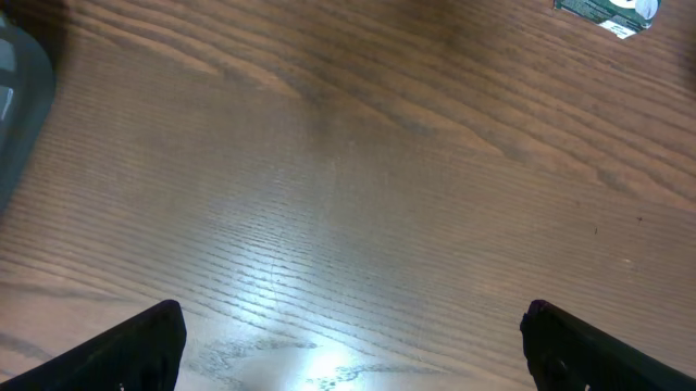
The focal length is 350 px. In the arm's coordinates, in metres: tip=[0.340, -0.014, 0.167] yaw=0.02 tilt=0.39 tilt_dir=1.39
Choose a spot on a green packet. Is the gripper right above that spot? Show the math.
Green packet: pixel (624, 16)
Where the gripper would land: (329, 224)
Gap right in the image ≈ 0.208 m
Gap up in the image ≈ 0.151 m
Image right, in the arm's axes = (cos(yaw), sin(yaw)) = (cos(0.02), sin(0.02)) = (1.000, 0.020)
Image up, in the arm's axes = (-sin(yaw), cos(yaw)) = (-0.020, 1.000)
Move = gap right · image right + gap up · image up = 0.208 · (1.000, 0.020) + 0.151 · (-0.020, 1.000) = (0.205, 0.155) m
New position = tip + move = (0.340, -0.014) + (0.205, 0.155) = (0.545, 0.141) m
Length of the move = √(0.205² + 0.155²) = 0.257 m
Lined up (within 0.02 m)? 0.257 ≥ 0.02, so no
